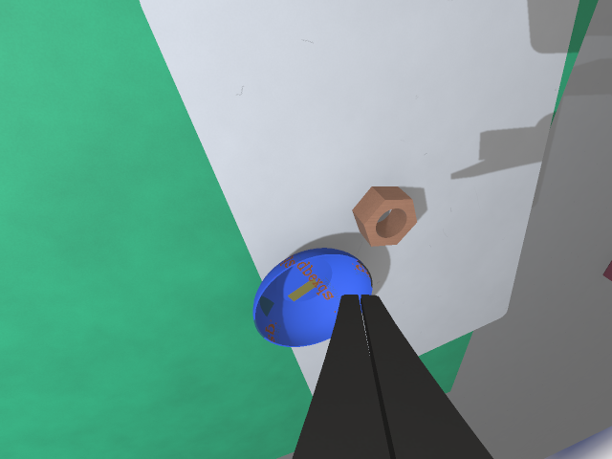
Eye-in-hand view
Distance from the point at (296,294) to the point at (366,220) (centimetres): 9
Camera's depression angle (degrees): 51
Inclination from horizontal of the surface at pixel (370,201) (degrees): 90
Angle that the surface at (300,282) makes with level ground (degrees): 0
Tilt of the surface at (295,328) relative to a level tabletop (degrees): 53
